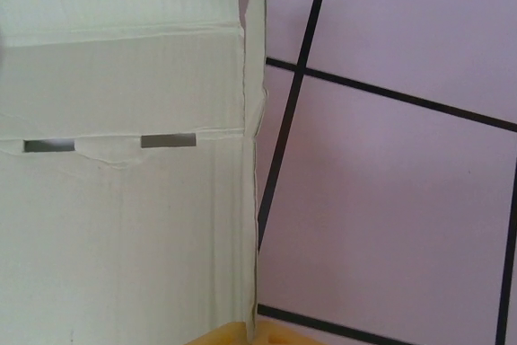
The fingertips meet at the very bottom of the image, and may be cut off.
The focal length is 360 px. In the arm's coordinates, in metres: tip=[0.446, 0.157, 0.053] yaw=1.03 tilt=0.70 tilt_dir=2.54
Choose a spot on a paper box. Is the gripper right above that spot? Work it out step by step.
Paper box: pixel (111, 250)
Where the gripper would land: (243, 329)
Error right in the picture ≈ -0.048 m
Error up in the picture ≈ 0.029 m
Picture right, in the arm's axes = (cos(yaw), sin(yaw)) = (cos(1.03), sin(1.03)) = (0.515, 0.857)
Picture up, in the arm's axes = (-sin(yaw), cos(yaw)) = (-0.857, 0.515)
Move = error right × picture right + error up × picture up = -0.048 × (0.515, 0.857) + 0.029 × (-0.857, 0.515) = (-0.050, -0.026) m
Target = tip + move = (0.446, 0.157) + (-0.050, -0.026) = (0.396, 0.131) m
Length of the move = √((-0.050)² + (-0.026)²) = 0.056 m
Lined up (within 0.02 m)? 0.056 ≥ 0.02, so no
